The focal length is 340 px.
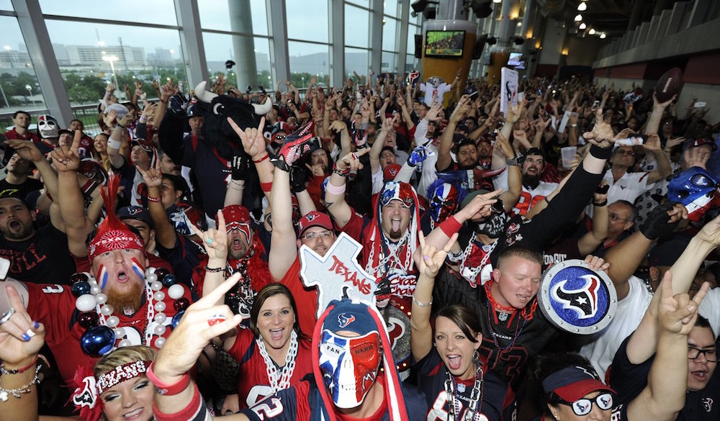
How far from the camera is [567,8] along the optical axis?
26.0m

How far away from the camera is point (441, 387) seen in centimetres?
174

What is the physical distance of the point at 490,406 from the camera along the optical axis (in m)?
1.72

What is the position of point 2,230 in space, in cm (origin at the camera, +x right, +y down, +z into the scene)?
(-249, 14, 239)

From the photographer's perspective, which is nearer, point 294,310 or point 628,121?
point 294,310

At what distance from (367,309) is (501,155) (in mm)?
3198

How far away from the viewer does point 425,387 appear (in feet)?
5.89

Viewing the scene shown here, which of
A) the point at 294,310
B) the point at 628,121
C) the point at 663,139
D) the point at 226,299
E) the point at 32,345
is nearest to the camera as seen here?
the point at 32,345

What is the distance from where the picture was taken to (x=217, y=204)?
11.5 feet

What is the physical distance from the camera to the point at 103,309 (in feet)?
6.17

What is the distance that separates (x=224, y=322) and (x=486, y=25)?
109ft

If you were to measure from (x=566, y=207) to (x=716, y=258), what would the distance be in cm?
144

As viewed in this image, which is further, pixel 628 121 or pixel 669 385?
pixel 628 121

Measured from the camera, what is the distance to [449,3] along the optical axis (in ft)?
42.1

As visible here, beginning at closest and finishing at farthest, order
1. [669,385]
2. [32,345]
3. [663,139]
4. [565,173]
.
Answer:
[32,345]
[669,385]
[565,173]
[663,139]

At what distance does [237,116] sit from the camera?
3.32 meters

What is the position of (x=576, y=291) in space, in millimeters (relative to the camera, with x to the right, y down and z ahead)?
(1116, 416, 1771)

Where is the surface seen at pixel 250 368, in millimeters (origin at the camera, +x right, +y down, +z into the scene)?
(-589, 855, 1853)

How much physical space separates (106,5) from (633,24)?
32091 mm

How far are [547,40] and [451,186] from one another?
4376 centimetres

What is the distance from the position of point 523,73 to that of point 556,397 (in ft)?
116

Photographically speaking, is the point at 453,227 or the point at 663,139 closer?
the point at 453,227

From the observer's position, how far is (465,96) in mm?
4691
